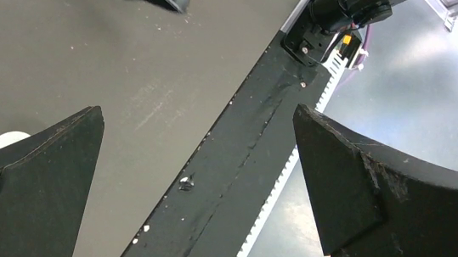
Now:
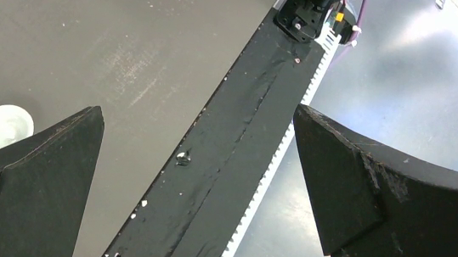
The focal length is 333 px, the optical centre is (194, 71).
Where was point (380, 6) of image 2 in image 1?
[388, 28]
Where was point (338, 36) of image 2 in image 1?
[345, 59]
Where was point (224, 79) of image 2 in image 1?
[230, 103]
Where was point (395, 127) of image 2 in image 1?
hidden
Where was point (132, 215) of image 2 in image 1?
[134, 240]
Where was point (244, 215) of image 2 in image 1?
[245, 241]
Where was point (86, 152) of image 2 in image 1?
on the gripper
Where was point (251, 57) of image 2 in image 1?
[257, 80]
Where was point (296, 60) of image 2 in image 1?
[302, 84]
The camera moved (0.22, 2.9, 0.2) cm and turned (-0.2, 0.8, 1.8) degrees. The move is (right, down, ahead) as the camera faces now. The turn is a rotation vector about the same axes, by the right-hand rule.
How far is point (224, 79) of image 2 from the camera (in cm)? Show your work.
Same point in image 1: (230, 103)
Lens distortion: small
Corrected for the turn = (230, 103) rotated by (0.2, -0.8, -1.8) degrees = (226, 101)
Shift in y = 101 - 79 = 22 px
Pixels from centre = 101 - 71 = 30 px
Depth = (focal length * move down - pixels from centre * move ahead) / shift = (333 * 2.9 - 30 * 0.2) / 22 = (965.7 - 6) / 22 = 959.7 / 22 = 43.6 cm
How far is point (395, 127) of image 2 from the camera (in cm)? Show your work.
Same point in image 1: hidden, so can't triangulate
Depth ≈ 55.4 cm
